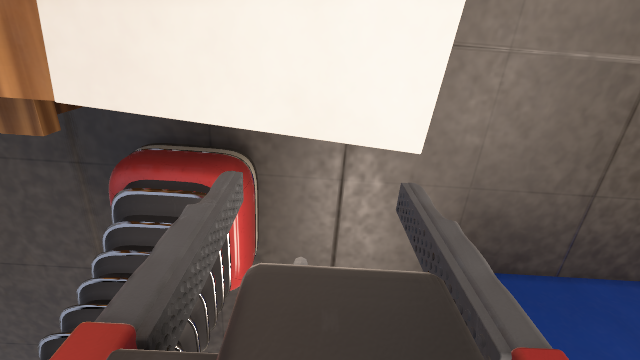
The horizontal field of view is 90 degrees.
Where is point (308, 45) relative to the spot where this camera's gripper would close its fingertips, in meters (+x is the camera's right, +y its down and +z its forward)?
(-0.013, -0.156, 0.188)

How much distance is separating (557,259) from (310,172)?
1142 millimetres

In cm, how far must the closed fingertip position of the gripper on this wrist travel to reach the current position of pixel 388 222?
119.2

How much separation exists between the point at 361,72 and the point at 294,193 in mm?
921

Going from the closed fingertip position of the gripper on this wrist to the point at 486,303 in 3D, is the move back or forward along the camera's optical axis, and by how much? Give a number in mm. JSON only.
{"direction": "back", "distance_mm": 80}

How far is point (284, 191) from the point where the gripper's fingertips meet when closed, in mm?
1098

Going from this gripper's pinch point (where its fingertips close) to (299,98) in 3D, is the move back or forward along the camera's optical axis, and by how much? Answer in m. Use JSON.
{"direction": "forward", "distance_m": 0.212}

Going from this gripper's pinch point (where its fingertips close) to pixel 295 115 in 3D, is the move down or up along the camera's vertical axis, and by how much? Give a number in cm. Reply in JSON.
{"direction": "up", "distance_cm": 8.4}

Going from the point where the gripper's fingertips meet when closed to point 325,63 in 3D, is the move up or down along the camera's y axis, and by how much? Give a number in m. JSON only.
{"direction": "up", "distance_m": 0.138}

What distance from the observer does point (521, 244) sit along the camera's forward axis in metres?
1.360

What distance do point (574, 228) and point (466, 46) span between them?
90.3 centimetres

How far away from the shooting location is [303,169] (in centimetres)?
122.0

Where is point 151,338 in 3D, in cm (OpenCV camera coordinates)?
(-3.9, 3.7, 7.4)

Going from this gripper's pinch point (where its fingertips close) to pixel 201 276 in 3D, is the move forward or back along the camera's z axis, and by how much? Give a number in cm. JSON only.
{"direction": "back", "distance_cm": 6.3}

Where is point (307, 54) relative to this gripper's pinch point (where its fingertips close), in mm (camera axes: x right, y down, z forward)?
(-15, -147, 192)

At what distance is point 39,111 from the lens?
0.637 meters

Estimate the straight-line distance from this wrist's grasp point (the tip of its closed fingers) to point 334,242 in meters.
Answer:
1.215

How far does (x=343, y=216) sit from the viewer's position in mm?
1303

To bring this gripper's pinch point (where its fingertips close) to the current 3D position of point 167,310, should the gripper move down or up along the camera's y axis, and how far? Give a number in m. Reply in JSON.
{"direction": "down", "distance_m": 0.027}

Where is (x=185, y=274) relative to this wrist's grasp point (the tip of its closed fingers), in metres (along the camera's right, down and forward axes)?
(-0.040, 0.021, -0.075)
